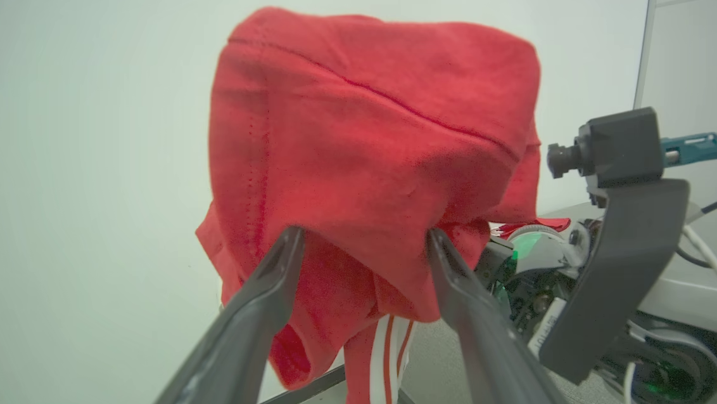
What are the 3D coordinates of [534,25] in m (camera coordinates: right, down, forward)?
(0.504, -0.505, 0.893)

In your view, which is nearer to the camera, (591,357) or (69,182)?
(591,357)

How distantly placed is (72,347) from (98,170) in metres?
0.320

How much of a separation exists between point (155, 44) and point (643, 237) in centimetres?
61.0

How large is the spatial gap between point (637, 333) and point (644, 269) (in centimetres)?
4.4

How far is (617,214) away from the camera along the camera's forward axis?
0.146 metres

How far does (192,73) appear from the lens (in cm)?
51.1

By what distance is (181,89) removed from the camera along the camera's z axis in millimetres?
508

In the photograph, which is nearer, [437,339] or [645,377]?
[645,377]

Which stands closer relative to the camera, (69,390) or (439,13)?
(69,390)

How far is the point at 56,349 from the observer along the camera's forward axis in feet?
1.602

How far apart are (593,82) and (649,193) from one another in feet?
4.167

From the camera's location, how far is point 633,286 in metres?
0.136

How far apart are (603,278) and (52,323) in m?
0.735

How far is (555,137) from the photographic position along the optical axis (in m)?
1.098

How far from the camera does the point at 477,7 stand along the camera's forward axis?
76.9 centimetres

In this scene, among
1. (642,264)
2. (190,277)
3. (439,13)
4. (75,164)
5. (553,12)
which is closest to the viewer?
(642,264)

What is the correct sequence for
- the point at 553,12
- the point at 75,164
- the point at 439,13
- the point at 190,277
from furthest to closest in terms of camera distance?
the point at 553,12, the point at 439,13, the point at 190,277, the point at 75,164

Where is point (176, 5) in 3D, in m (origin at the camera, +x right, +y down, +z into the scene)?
(-0.275, -0.297, 0.476)

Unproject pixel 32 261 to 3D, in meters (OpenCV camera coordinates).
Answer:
(-0.509, 0.091, 0.453)

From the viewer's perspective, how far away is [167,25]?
0.476 meters

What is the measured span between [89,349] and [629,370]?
74.8cm

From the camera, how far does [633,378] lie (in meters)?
0.152
